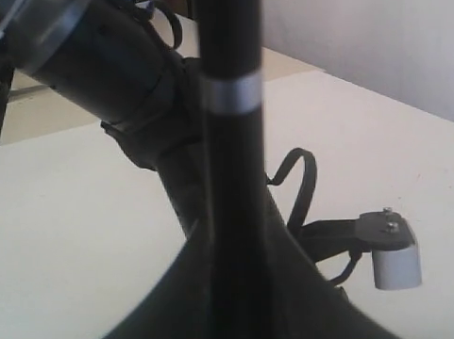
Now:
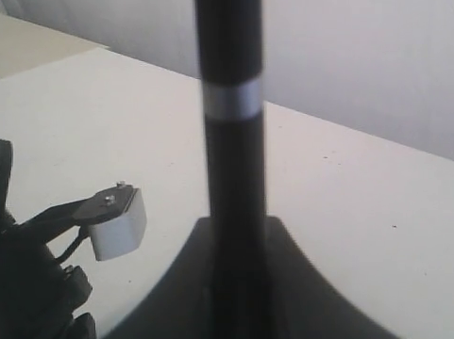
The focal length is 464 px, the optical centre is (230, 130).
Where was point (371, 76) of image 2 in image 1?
out of view
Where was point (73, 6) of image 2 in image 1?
[293, 28]
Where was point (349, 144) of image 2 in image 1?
out of view
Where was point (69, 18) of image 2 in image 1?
[287, 40]
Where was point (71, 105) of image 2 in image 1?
[291, 122]
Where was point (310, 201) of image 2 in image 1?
out of view
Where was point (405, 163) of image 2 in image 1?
out of view
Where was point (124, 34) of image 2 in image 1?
[341, 58]
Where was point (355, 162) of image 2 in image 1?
out of view
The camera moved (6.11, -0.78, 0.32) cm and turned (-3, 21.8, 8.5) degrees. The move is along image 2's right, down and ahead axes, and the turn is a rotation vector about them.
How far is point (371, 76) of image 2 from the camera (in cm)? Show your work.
Same point in image 1: out of view, so can't triangulate
Estimated depth: about 65.4 cm
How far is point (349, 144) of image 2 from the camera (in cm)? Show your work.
Same point in image 1: out of view, so can't triangulate
Estimated depth: about 58.1 cm
